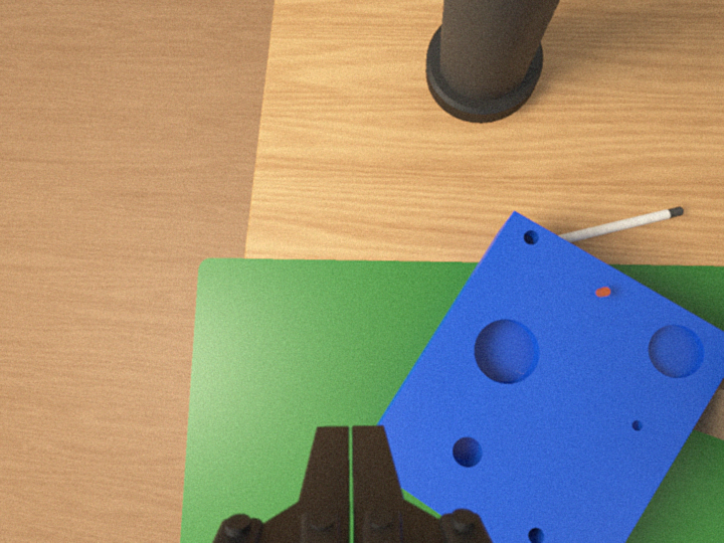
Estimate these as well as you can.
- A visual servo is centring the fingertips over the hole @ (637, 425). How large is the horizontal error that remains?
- Approximately 150 millimeters.
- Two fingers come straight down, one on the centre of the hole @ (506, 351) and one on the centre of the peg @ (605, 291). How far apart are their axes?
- Approximately 69 millimeters.
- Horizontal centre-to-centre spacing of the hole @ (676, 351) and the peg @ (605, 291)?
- Approximately 56 millimeters.
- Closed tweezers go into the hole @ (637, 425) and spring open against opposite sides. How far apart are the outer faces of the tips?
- Approximately 6 millimeters.
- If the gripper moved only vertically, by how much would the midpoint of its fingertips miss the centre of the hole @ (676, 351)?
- Approximately 175 millimeters.
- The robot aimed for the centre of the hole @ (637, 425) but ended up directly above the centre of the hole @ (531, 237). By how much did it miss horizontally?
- Approximately 130 millimeters.
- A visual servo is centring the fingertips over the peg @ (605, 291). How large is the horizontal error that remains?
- Approximately 144 millimeters.
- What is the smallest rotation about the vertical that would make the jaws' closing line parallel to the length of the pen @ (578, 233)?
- Approximately 12 degrees.
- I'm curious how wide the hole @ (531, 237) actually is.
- Approximately 10 millimeters.
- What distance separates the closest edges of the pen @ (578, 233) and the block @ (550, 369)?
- Approximately 6 millimeters.
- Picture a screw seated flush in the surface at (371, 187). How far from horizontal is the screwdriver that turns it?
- Approximately 90 degrees.
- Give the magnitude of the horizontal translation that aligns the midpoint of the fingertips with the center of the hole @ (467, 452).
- Approximately 61 millimeters.
